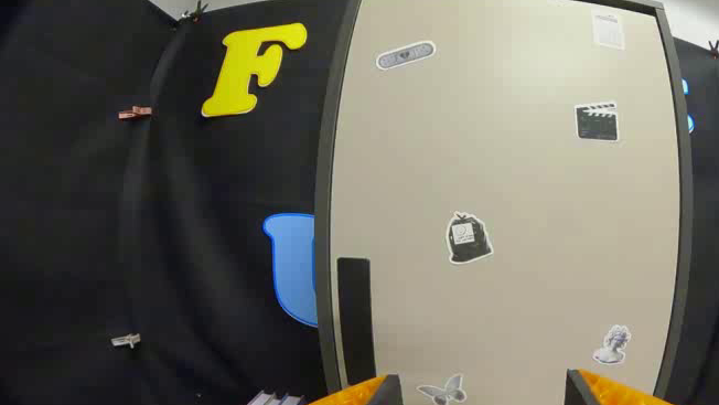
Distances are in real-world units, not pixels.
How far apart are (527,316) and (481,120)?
0.678 ft

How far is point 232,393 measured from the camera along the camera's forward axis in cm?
80.8

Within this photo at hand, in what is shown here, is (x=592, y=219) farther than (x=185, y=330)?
No

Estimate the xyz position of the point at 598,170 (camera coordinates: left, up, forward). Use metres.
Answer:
(-0.205, 0.036, 0.266)

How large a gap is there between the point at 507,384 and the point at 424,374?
8.2 centimetres

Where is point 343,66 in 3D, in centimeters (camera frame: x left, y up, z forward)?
(2.5, 15.5, 34.6)

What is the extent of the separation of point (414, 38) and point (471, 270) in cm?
26.2

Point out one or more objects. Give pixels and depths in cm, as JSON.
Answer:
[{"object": "black vertical handle", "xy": [355, 318], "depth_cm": 32.9}, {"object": "shoe cabinet", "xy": [504, 254], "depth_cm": 28.9}]

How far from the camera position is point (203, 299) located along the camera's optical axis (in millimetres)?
835

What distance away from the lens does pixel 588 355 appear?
259 millimetres

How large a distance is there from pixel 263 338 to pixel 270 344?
0.026 m

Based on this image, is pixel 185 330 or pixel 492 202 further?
pixel 185 330

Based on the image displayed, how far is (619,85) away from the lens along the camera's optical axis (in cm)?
26.1

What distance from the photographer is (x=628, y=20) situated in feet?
0.841

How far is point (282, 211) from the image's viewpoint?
33.12 inches

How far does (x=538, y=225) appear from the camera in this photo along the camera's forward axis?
0.281 meters

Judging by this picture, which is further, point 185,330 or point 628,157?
point 185,330

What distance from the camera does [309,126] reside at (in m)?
0.849
